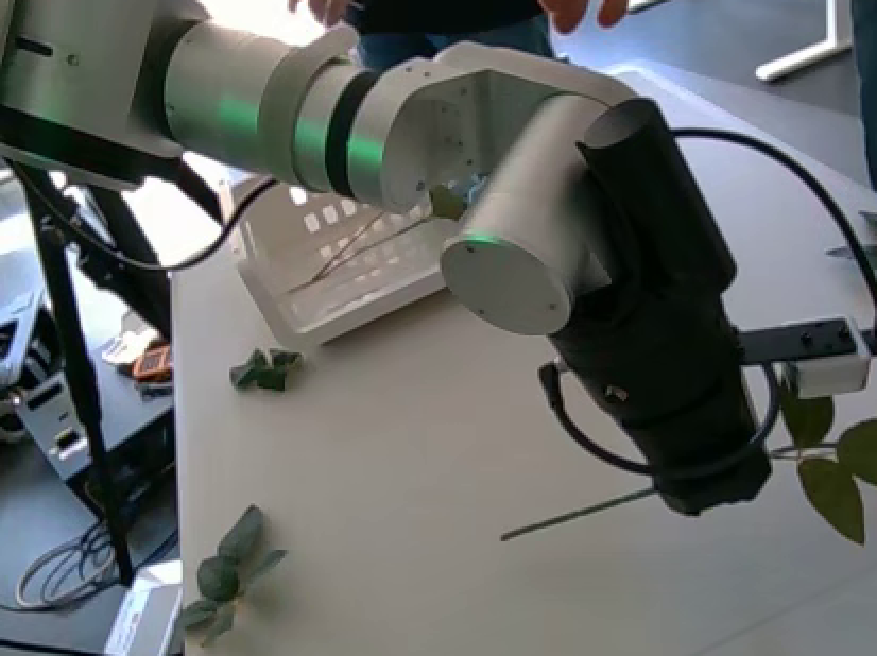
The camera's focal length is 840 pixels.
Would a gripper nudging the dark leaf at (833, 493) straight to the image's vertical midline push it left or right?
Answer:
left
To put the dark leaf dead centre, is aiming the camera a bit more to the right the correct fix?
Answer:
yes
